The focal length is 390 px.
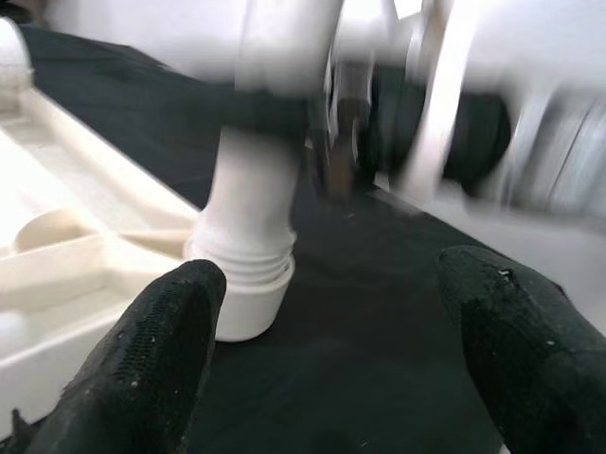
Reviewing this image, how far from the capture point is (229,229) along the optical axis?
169mm

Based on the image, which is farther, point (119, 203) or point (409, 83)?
point (119, 203)

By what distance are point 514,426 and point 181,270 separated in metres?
0.073

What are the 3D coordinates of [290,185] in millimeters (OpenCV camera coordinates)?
(-8, -17, 160)

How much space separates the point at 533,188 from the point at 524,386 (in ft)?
0.291

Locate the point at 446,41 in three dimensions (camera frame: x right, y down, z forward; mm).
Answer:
(40, -55, 114)

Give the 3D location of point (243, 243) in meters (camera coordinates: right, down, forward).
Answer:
(-0.029, 0.007, 0.170)

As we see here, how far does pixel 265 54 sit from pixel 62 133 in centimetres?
23.1

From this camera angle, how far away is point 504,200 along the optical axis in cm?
13.8

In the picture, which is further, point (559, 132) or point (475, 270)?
point (559, 132)

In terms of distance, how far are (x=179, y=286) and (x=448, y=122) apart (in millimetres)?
94

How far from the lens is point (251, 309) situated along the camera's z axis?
186mm

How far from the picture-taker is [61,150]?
28.5cm

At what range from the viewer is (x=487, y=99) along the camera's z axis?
12.7 centimetres

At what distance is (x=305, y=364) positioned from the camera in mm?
194

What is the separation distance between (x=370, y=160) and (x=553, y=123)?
60 millimetres

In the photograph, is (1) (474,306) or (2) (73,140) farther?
(2) (73,140)

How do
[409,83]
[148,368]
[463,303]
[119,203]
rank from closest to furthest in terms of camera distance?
[148,368], [463,303], [409,83], [119,203]

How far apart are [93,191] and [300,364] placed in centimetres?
17.5

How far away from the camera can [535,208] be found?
0.445ft

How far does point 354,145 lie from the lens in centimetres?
12.9

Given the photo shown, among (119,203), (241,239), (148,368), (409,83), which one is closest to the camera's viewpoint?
(148,368)

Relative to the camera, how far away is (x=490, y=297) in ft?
0.244
